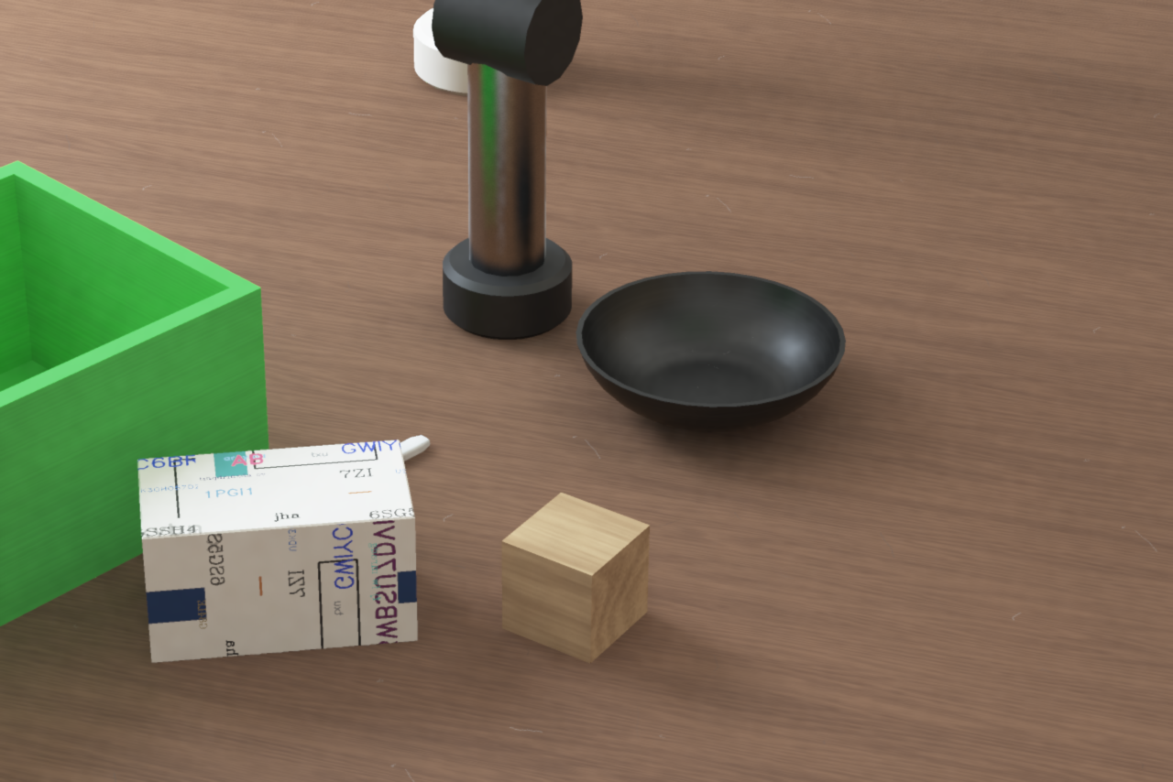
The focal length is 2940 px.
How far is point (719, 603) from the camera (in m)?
1.457
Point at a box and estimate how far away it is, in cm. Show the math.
Pixel: (278, 550)
Endpoints: (144, 561), (415, 541)
Size in the image = √((415 - 144)² + (561 - 541)²) = 272 px
Real size ≈ 12.7 cm
Depth = focal length · real size / size in the image = 2940 · 12.7 / 272 = 137.3 cm
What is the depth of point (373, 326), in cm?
168.7
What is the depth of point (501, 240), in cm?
165.5
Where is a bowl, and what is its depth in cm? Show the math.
Pixel: (710, 349)
Endpoints: (580, 351), (844, 351)
Size in the image = 844 - 580 = 264 px
Real size ≈ 14.4 cm
Depth = focal length · real size / size in the image = 2940 · 14.4 / 264 = 160.4 cm
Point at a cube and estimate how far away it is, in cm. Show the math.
Pixel: (575, 577)
Endpoints: (548, 646), (600, 507)
Size in the image = √((600 - 548)² + (646 - 507)²) = 148 px
Real size ≈ 7.2 cm
Depth = focal length · real size / size in the image = 2940 · 7.2 / 148 = 143.0 cm
